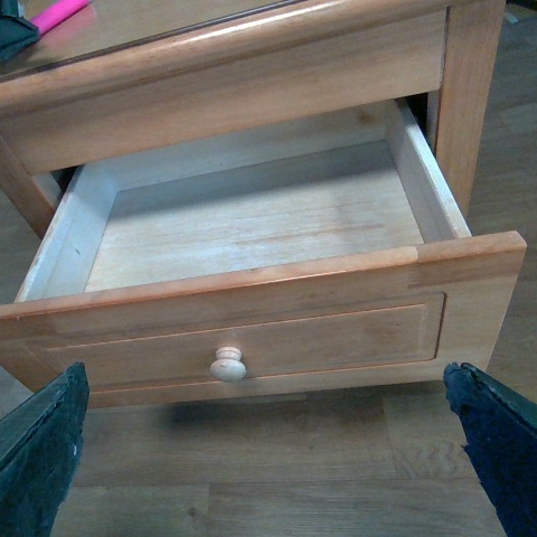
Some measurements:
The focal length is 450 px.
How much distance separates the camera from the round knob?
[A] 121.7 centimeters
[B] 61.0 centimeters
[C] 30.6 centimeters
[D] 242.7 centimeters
C
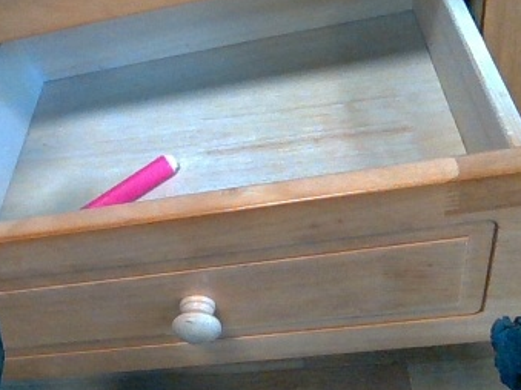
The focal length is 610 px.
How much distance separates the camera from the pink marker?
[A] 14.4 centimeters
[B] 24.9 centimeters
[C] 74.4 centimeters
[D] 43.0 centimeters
D
